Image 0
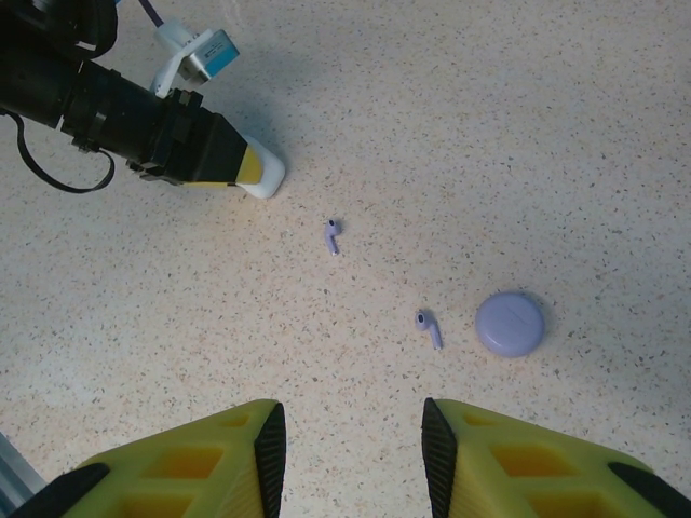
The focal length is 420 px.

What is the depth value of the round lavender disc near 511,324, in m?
0.308 m

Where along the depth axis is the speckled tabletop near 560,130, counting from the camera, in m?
0.388 m

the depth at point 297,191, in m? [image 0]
0.414 m

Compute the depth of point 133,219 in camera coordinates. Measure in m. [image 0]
0.439 m

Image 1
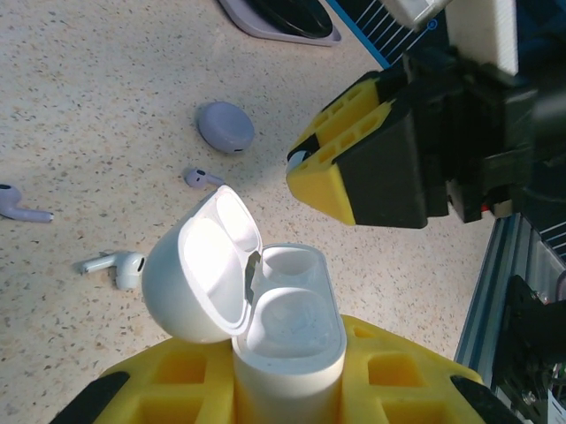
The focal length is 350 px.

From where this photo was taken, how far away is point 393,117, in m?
0.141 m

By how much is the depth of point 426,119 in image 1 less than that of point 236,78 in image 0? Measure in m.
0.354 m

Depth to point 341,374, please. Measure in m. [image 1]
0.061 m

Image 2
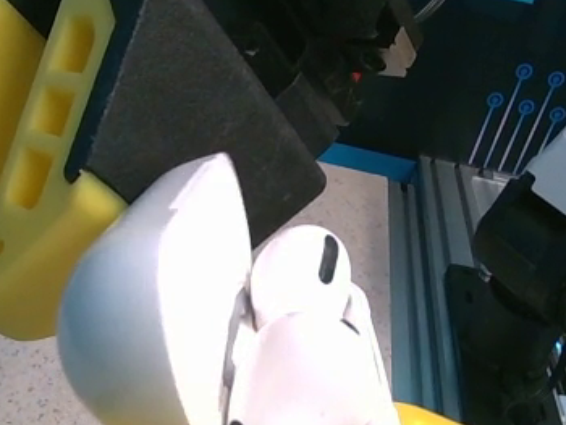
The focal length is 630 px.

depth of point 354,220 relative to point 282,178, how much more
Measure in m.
0.495 m

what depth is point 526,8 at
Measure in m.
0.648 m

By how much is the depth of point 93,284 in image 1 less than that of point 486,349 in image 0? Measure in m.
0.131 m

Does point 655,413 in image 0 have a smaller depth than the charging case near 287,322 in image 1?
no

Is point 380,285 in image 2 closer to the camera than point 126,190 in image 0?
no

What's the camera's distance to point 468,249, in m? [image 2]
0.612 m

